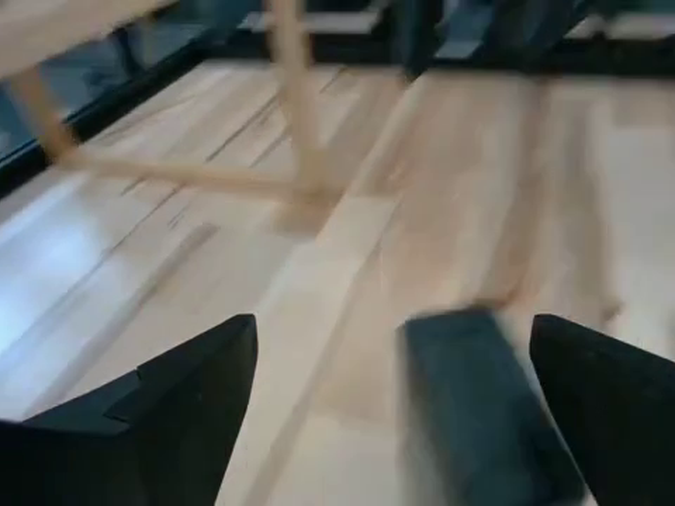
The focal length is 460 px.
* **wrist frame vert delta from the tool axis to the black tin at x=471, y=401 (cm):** down: 1.3
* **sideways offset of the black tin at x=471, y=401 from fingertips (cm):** right: 2.1
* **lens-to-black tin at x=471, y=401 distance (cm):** 10.8
